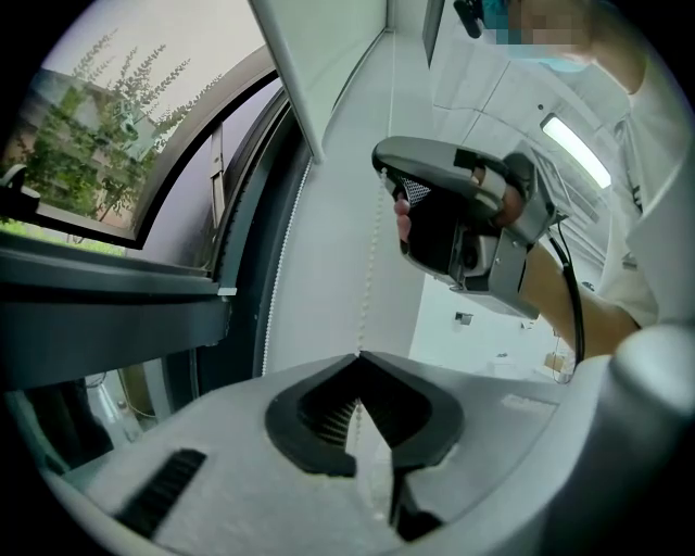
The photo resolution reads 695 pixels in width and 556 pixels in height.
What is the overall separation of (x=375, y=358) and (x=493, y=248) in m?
0.11

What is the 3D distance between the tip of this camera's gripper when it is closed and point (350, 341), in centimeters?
14.0

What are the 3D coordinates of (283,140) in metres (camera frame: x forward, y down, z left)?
(0.222, -0.234, 0.115)

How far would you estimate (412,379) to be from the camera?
68 millimetres

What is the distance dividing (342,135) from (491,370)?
2597 mm

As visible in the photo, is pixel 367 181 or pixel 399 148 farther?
pixel 367 181

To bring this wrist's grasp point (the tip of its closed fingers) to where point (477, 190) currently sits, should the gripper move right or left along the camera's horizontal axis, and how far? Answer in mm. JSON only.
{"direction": "right", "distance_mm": 78}

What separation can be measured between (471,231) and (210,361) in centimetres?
41.2

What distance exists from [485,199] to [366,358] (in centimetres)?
13.5

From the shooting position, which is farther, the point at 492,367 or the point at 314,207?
the point at 492,367

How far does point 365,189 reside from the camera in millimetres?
259

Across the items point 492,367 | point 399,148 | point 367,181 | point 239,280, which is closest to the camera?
point 399,148

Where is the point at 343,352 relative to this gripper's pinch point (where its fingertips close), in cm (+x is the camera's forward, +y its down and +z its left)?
(13.0, 6.5, 1.9)

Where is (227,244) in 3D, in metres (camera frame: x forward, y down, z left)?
(0.185, -0.042, 0.163)

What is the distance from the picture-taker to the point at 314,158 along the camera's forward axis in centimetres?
27.4

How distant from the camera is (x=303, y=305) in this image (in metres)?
0.25

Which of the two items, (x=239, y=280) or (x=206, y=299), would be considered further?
(x=239, y=280)

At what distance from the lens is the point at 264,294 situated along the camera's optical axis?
228 mm

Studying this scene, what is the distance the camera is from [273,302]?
252 mm

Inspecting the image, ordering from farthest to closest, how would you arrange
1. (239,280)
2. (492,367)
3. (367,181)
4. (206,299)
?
(492,367) → (367,181) → (239,280) → (206,299)

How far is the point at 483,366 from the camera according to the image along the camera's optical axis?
4.990 feet

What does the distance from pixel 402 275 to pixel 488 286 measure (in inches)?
6.00

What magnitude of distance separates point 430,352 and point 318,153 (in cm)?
197.8

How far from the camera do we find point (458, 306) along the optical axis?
1635mm

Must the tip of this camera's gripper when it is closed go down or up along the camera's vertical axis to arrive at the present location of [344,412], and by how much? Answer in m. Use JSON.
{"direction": "down", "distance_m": 0.030}

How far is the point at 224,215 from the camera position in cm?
18.7

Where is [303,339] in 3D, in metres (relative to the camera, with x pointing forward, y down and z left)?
(0.249, 0.102, 0.077)
